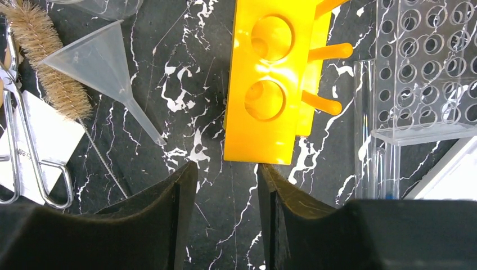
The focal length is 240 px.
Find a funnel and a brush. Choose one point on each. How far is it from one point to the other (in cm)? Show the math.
Funnel: pixel (90, 60), depth: about 17.6 cm
Brush: pixel (37, 37), depth: about 18.0 cm
Offset across the image: about 4.6 cm
Depth offset = 18.0 - 17.6 = 0.4 cm
Straight-line distance = sqrt(offset across the image^2 + depth offset^2) = sqrt(4.6^2 + 0.4^2) = 4.6 cm
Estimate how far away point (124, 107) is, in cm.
21.6
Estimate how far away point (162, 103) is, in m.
0.216
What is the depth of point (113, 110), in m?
0.216
